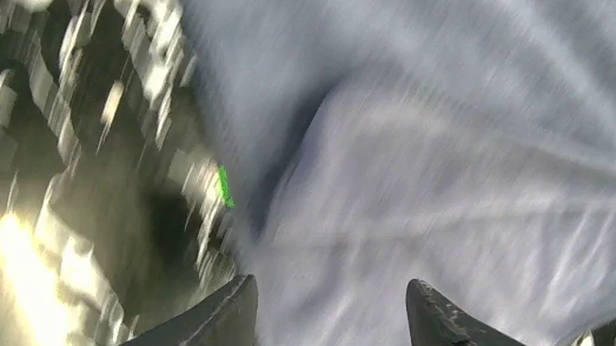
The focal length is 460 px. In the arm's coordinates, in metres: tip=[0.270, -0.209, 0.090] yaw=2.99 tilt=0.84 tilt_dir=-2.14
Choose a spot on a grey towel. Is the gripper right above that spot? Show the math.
Grey towel: pixel (442, 117)
Spot straight below the gripper: (264, 256)
Gap right in the picture ≈ 0.098 m
Gap up in the picture ≈ 0.072 m
Picture right, in the arm's axes = (cos(yaw), sin(yaw)) = (cos(2.99), sin(2.99)) = (-0.989, 0.151)
Picture up, in the arm's axes = (-sin(yaw), cos(yaw)) = (-0.151, -0.989)
Move = gap right × picture right + gap up × picture up = 0.098 × (-0.989, 0.151) + 0.072 × (-0.151, -0.989) = (-0.108, -0.056) m
New position = tip + move = (0.270, -0.209) + (-0.108, -0.056) = (0.162, -0.265) m
Distance to move = √((-0.108)² + (-0.056)²) = 0.122 m
Lined up (within 0.02 m)? 0.122 ≥ 0.02, so no
